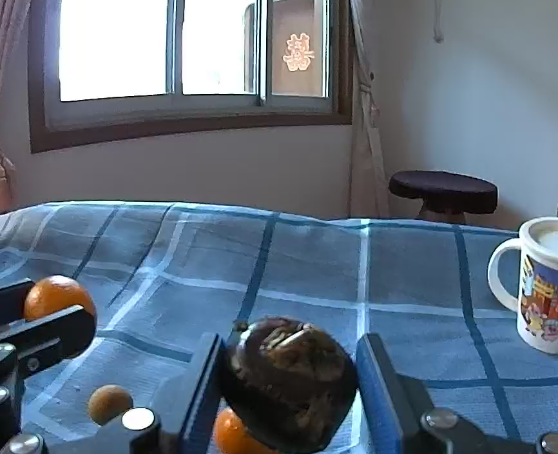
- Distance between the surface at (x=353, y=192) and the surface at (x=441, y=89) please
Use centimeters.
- Straight line: 90 cm.
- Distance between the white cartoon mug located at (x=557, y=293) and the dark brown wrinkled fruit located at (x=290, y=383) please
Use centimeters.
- Straight line: 26 cm.
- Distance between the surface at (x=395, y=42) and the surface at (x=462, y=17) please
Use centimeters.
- Straight line: 50 cm.
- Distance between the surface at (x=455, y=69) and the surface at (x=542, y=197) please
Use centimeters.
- Straight line: 95 cm.
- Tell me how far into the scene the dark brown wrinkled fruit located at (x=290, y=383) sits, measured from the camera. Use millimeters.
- I'd estimate 100 mm.
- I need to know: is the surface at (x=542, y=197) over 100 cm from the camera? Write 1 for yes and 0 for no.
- 1
